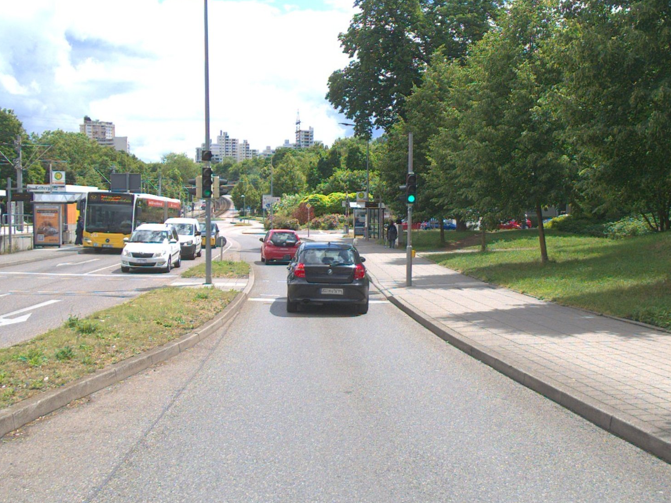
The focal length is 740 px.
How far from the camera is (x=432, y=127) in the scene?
132 feet

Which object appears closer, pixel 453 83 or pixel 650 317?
pixel 650 317

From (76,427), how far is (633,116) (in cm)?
1382

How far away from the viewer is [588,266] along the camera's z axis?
20998mm

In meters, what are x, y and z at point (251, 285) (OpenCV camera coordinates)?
(-2.40, 0.92, 21.14)

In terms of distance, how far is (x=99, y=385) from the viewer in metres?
7.38

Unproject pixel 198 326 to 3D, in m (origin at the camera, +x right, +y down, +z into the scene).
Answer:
(-2.16, 1.12, 11.67)

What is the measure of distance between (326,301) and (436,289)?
21.3 ft

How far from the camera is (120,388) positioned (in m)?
7.76

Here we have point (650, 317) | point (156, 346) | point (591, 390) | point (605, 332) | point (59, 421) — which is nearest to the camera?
point (59, 421)

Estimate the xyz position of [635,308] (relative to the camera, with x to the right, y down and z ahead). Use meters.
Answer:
(5.22, 0.95, 12.77)

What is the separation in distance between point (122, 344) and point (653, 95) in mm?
10355

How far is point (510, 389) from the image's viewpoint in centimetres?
788

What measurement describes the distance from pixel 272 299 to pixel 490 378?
997 centimetres

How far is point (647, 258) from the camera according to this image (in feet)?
69.8

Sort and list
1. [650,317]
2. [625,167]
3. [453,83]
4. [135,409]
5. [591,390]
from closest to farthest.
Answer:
[135,409]
[591,390]
[650,317]
[625,167]
[453,83]

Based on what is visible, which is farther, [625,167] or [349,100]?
[349,100]

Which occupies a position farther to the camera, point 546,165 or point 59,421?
point 546,165

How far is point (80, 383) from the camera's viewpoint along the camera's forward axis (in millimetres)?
7260

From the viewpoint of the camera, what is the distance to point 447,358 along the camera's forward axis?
32.7ft

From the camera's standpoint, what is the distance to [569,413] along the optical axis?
6790 mm

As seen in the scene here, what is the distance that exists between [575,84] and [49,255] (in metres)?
25.9

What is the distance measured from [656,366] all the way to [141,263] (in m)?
19.5
